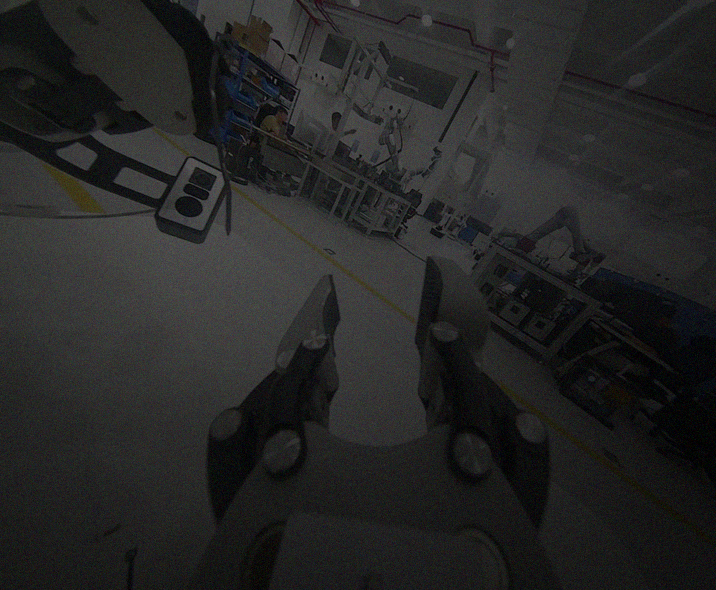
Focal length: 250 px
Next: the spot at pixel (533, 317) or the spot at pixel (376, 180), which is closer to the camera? the spot at pixel (533, 317)
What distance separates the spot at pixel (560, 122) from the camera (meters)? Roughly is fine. about 5.2 m
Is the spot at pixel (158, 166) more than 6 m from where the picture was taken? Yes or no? no
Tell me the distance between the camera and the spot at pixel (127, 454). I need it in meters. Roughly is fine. about 0.2 m
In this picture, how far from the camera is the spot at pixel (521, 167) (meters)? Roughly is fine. about 5.8 m
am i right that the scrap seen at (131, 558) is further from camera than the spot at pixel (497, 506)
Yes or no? yes
